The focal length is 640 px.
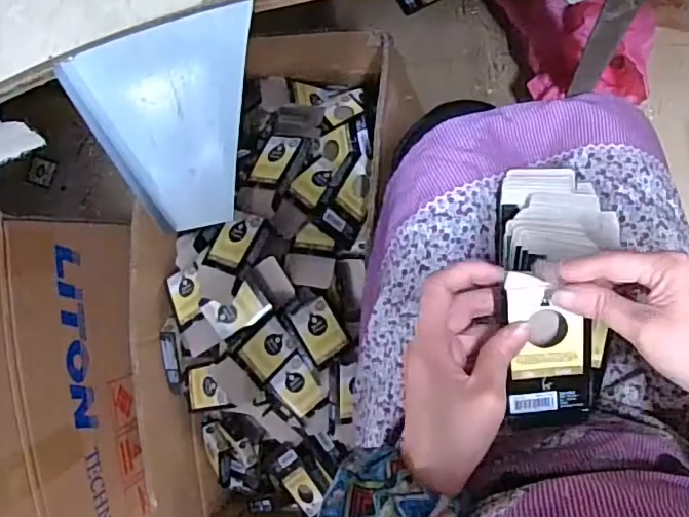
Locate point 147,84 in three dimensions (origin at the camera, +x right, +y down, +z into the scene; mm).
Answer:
(-136, -115, 394)

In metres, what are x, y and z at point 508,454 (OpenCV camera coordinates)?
(0.105, 0.128, 0.390)

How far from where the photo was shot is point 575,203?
45.2cm

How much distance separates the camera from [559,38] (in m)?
0.825

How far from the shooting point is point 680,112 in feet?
2.996

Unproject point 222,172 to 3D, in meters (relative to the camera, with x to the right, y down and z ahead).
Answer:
(-0.085, -0.059, 0.423)

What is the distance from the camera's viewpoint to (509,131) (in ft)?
1.604

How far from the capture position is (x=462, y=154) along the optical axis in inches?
19.25

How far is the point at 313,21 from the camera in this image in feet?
3.287

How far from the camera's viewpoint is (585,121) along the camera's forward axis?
485mm

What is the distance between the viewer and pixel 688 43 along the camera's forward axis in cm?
89.2

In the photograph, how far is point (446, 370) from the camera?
337mm
